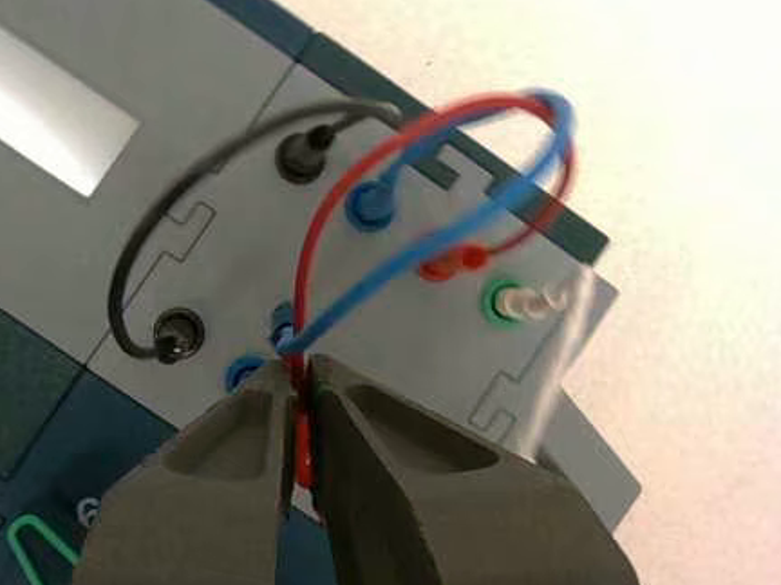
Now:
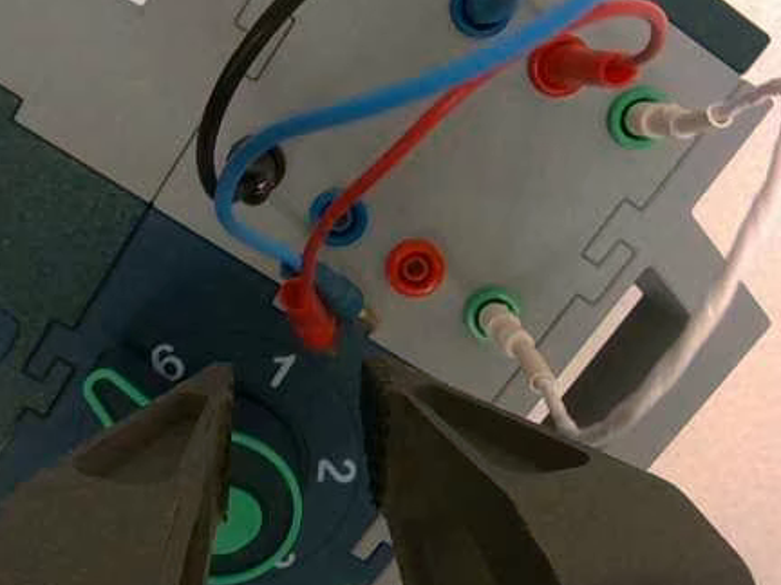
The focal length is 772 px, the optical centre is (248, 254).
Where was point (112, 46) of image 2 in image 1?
[61, 228]
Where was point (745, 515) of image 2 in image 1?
out of view
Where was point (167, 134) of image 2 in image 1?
[103, 304]
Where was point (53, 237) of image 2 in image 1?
out of view
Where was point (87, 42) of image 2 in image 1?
[40, 225]
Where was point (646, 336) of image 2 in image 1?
hidden
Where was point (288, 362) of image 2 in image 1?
hidden
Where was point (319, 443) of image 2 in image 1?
out of view
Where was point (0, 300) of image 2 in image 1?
out of view
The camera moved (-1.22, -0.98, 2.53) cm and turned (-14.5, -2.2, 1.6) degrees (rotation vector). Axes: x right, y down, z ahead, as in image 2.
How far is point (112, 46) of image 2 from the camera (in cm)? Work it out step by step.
In image 1: (61, 228)
Lens distortion: small
With the camera's turn undone = (61, 228) rotated by (14.5, 2.2, -1.6) degrees = (82, 33)
Parallax in x = 82 − 112 = -30 px
Pixels from centre = 82 − 248 = -166 px
Depth = (focal length × move right − pixels from centre × move ahead) ÷ parallax = (772 × (-1.22) − (-166) × 2.53) ÷ (-30) = (-941.84 − (-419.98)) ÷ (-30) = -521.86 ÷ (-30) = 17.4 cm
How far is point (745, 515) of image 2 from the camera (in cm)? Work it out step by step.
In image 1: out of view, so can't triangulate
Estimated depth ≈ 30.3 cm
